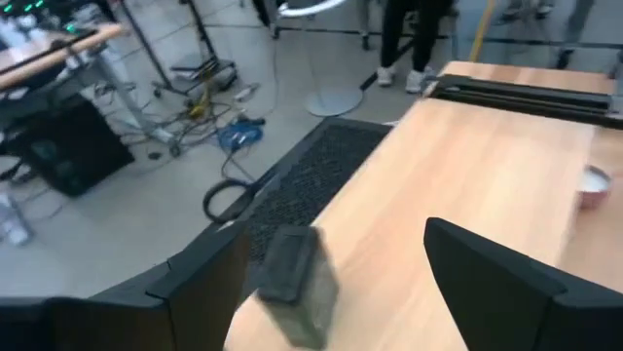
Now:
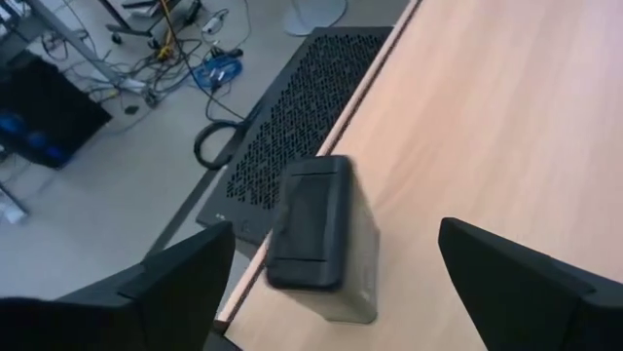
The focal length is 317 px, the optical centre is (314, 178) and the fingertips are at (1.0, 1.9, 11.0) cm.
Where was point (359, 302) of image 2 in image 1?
[311, 326]
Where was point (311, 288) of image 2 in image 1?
[280, 301]
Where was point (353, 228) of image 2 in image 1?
[314, 274]
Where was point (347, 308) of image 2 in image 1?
[302, 327]
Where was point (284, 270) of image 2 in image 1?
[267, 290]
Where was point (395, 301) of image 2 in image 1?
[341, 338]
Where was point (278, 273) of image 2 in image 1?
[263, 292]
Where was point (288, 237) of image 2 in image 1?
[272, 274]
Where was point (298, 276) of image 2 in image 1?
[274, 294]
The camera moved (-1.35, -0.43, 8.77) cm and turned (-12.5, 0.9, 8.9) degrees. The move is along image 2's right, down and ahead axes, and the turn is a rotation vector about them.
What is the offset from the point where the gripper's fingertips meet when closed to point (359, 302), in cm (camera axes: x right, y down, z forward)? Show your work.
Match in image 1: (311, 326)
Lens distortion: small
With the camera's turn undone = (311, 326) rotated by (12.5, -0.9, -8.9) degrees = (323, 248)
Parallax in y = 248 − 302 = -54 px
Pixels from centre = 248 − 178 = 70 px
Depth = (focal length × move down − pixels from centre × move ahead) ÷ parallax = (317 × (-0.43) − 70 × 8.77) ÷ (-54) = (-136.31 − 613.9) ÷ (-54) = -750.21 ÷ (-54) = 13.9 cm
Right of the camera = (x − centre x) × depth ÷ focal length = (359 − 314) × 13.9 ÷ 317 = 2.0 cm
Down from the camera = (y − centre y) × depth ÷ focal length = (302 − 178) × 13.9 ÷ 317 = 5.4 cm
Offset = (right, down, depth) − fingertips = (2.0, 5.4, 13.9) − (1.0, 1.9, 11.0) = (1.0, 3.5, 2.9) cm
Between the fingers? no
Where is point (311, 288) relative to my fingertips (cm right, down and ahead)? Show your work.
Match in image 1: (280, 301)
Lens distortion: small
With the camera's turn undone = (280, 301) rotated by (12.5, -0.9, -8.9) degrees = (290, 231)
Parallax in y = 231 − 288 = -57 px
Pixels from centre = 231 − 178 = 53 px
Depth = (focal length × move down − pixels from centre × move ahead) ÷ parallax = (317 × (-0.43) − 53 × 8.77) ÷ (-57) = (-136.31 − 464.81) ÷ (-57) = -601.12 ÷ (-57) = 10.5 cm
Right of the camera = (x − centre x) × depth ÷ focal length = (311 − 314) × 10.5 ÷ 317 = -0.1 cm
Down from the camera = (y − centre y) × depth ÷ focal length = (288 − 178) × 10.5 ÷ 317 = 3.6 cm
Offset = (right, down, depth) − fingertips = (-0.1, 3.6, 10.5) − (1.0, 1.9, 11.0) = (-1.1, 1.7, -0.5) cm
Between the fingers? maybe
